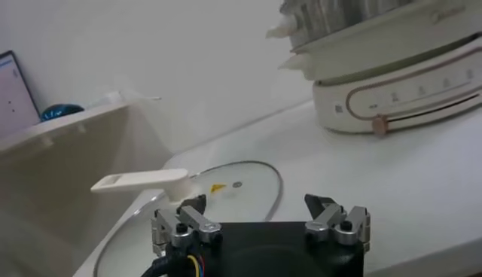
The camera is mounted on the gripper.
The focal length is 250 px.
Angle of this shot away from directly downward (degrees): 75
